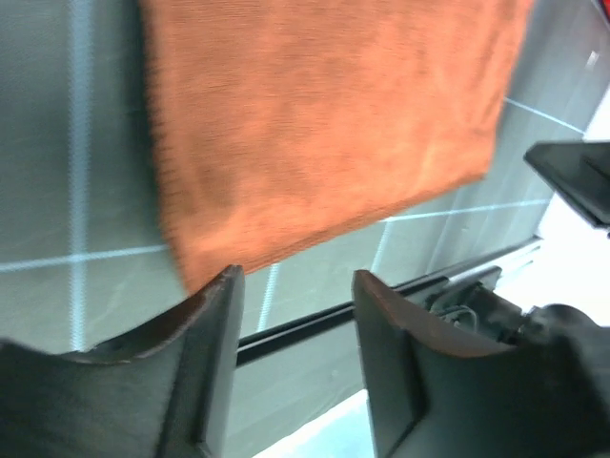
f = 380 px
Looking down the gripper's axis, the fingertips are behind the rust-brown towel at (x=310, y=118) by 3.3 inches.
